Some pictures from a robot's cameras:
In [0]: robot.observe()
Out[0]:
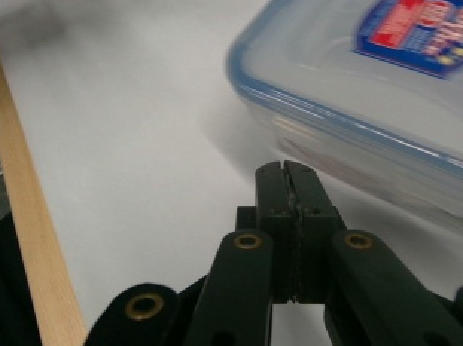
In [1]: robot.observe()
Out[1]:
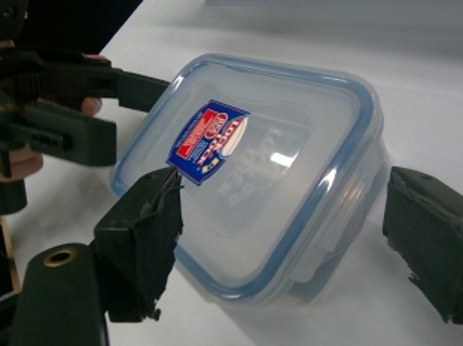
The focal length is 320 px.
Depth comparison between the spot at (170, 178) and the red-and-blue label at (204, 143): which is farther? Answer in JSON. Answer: {"result": "red-and-blue label at (204, 143)"}
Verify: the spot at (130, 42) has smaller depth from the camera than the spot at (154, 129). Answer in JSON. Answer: {"result": false}
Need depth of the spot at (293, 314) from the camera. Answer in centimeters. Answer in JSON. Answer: {"result_cm": 13.8}
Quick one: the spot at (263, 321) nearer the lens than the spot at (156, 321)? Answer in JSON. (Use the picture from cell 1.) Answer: {"result": true}
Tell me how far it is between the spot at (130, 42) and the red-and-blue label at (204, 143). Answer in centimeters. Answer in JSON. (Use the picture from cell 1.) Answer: {"result_cm": 32.0}
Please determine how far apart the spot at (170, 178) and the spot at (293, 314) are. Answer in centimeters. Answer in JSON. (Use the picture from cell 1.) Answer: {"result_cm": 8.8}
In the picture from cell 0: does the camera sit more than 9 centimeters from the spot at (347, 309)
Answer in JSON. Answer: {"result": false}
